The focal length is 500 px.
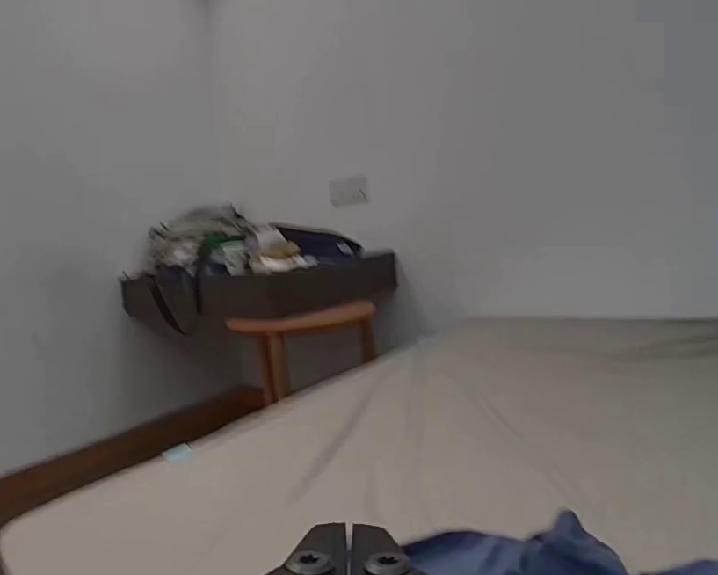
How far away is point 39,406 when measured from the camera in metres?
1.578

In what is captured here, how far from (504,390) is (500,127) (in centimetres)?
93.6

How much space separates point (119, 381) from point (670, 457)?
190.0 centimetres

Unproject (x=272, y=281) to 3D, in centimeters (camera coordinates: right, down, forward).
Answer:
(-23.7, -1.6, 136.7)

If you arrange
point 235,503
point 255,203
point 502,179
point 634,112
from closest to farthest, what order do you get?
point 235,503, point 634,112, point 502,179, point 255,203

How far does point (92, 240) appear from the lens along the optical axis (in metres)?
1.788

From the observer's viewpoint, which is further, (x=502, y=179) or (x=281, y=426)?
(x=502, y=179)

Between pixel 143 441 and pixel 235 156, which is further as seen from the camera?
pixel 235 156

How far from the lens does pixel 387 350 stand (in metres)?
1.905

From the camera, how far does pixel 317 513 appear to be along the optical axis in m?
0.578

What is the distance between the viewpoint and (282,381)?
4.272 ft

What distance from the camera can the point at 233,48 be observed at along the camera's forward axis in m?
2.151

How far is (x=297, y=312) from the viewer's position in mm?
1408

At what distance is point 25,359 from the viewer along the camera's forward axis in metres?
1.549

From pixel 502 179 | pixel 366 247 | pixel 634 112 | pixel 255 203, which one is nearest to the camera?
pixel 634 112

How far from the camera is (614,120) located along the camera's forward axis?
1.306m

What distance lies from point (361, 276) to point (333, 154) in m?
0.570

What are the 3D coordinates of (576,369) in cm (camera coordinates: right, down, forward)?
(47.3, 17.6, 101.2)

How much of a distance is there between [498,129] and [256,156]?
110.9 centimetres

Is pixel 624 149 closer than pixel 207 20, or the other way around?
pixel 624 149

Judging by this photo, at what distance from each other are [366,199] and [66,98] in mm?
1269

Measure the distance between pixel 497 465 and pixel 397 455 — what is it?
0.499ft

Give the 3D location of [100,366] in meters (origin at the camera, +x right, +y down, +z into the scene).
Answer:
(-1.021, 0.305, 1.795)
